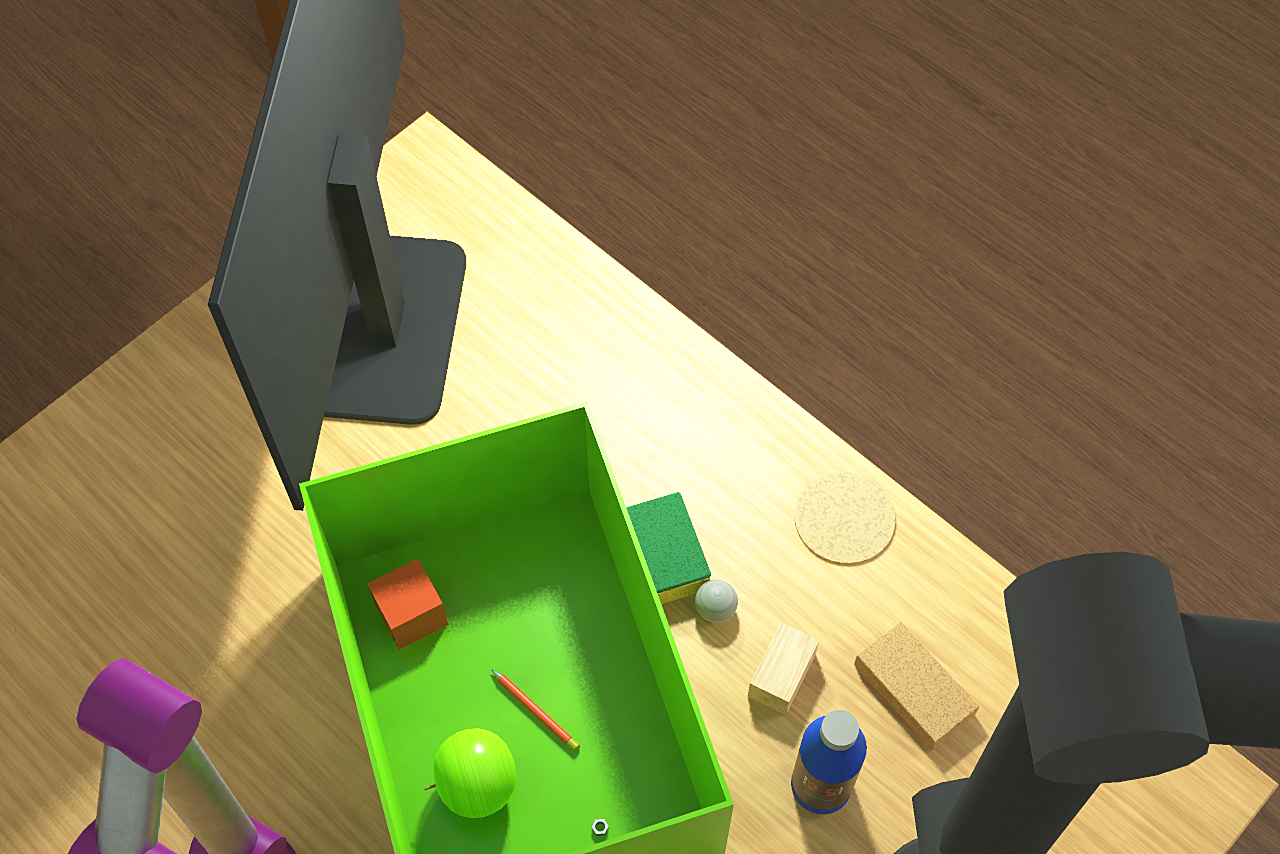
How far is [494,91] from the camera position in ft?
9.000

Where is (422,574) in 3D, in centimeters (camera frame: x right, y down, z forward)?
(-19.8, 13.4, 150.0)

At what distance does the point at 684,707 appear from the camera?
1368mm

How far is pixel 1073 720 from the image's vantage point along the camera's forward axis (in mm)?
838

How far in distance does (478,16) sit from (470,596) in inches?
60.90

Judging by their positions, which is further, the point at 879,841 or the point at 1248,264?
the point at 1248,264

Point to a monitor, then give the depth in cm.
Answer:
(329, 244), 146.4 cm

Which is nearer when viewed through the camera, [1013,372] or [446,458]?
[446,458]

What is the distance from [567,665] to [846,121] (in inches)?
57.49

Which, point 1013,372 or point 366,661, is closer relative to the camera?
point 366,661

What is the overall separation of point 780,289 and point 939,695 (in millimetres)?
1171

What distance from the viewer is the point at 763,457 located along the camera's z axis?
1.619 m

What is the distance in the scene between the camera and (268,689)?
59.19 inches

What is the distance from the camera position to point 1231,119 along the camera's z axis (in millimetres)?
2716

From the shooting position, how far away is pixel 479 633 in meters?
1.527

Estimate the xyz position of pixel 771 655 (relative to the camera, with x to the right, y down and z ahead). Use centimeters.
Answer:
(11.8, 20.6, 148.2)

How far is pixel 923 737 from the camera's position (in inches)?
58.00

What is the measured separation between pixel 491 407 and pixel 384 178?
1.025 feet

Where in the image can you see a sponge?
[670,546]
